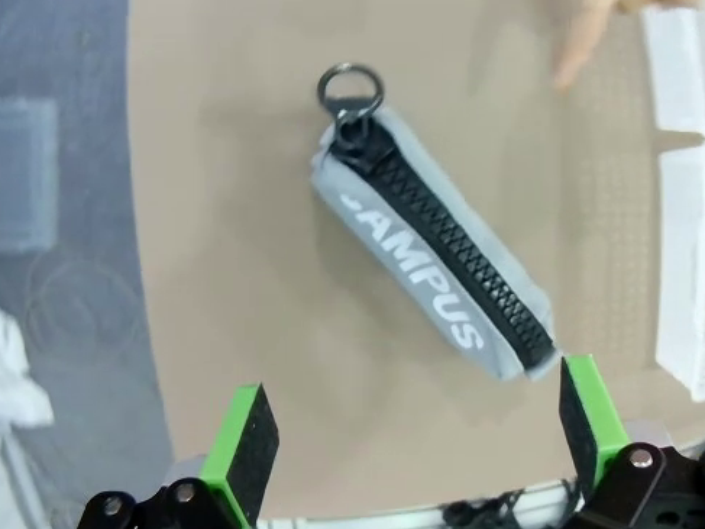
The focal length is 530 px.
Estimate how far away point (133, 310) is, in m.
1.261
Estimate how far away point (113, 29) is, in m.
1.168
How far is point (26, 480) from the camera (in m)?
1.263
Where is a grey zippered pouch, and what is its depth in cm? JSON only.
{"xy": [432, 247], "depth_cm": 30.2}
